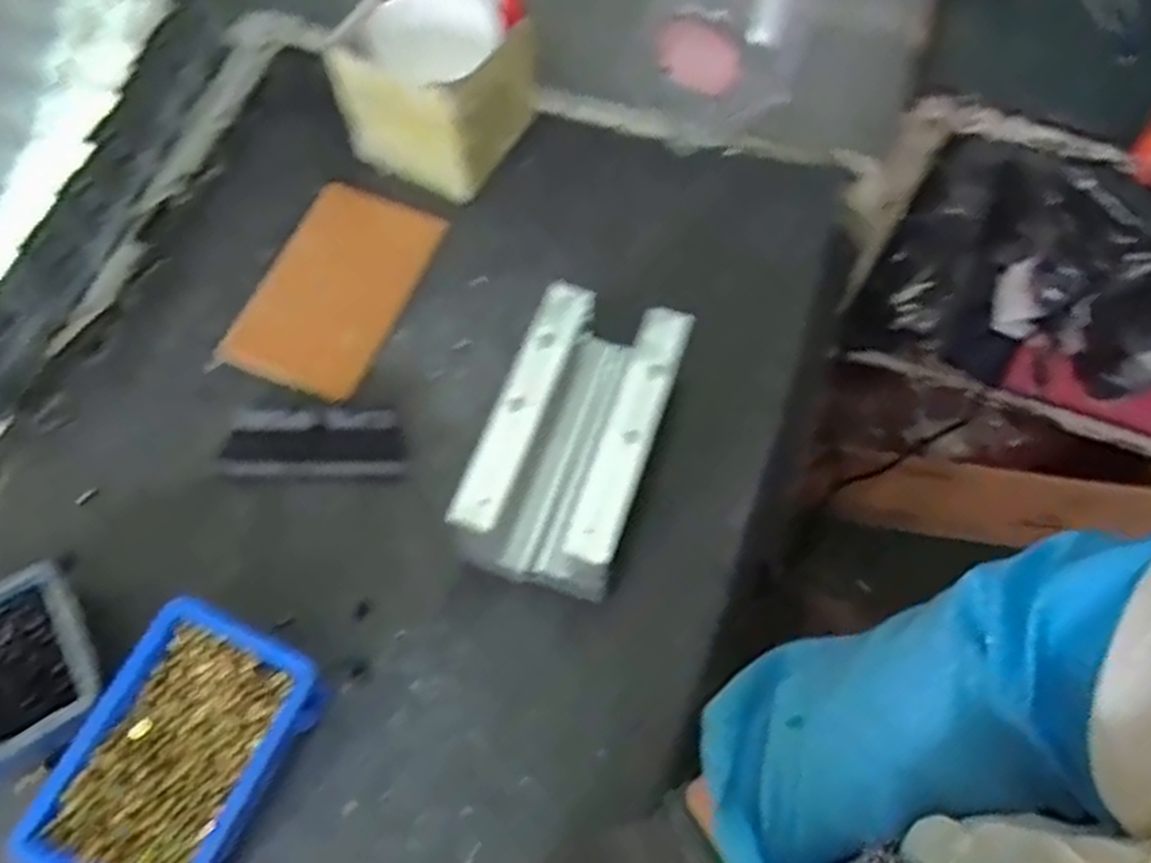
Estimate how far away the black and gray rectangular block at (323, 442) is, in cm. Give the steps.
Opposite edges: (220, 448), (407, 447)
Actual size ≈ 12.8 cm
Size in the image = √((407 − 220)² + (448 − 447)²) = 187 px
Focal length ≈ 890 px
Distance = focal length × actual size ÷ size in the image = 890 × 12.8 ÷ 187 = 60.9 cm
